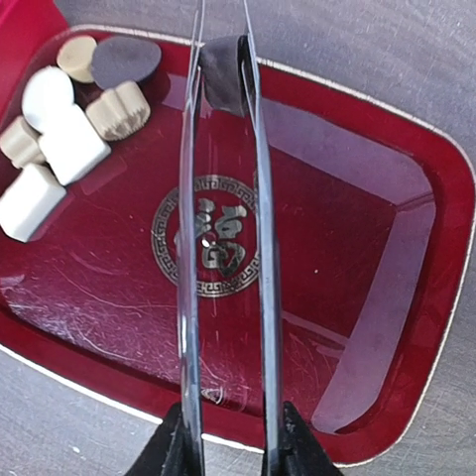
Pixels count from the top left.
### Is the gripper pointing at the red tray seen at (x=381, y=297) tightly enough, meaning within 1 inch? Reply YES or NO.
NO

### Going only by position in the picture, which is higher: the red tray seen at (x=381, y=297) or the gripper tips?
the red tray seen at (x=381, y=297)

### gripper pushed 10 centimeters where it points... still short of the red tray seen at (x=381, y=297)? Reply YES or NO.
NO

